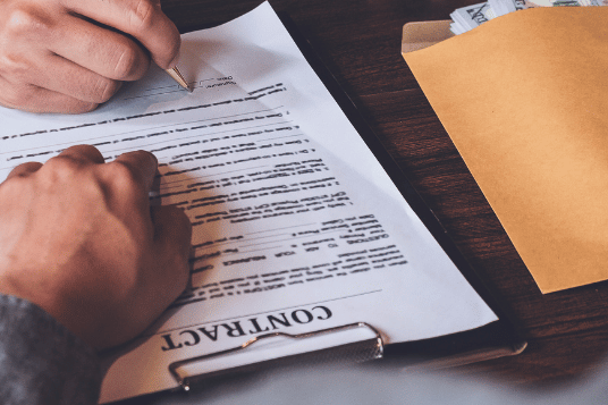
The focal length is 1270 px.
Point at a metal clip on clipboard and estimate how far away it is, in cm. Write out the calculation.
Pixel: (283, 352)
Endpoints: (169, 370), (382, 336)
Size in pixels = sqrt((382 - 169)^2 + (370 - 336)^2) = 216 px
Actual size: about 10.0 cm
Distance = focal length * actual size / size in pixels = 1270 * 10.0 / 216 = 58.8 cm
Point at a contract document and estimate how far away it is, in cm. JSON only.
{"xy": [233, 194], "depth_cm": 67.0}
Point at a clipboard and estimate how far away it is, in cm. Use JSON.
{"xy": [286, 340], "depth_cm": 59.6}
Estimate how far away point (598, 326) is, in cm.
61.2
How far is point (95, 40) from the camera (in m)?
0.695
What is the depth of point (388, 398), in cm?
36.2
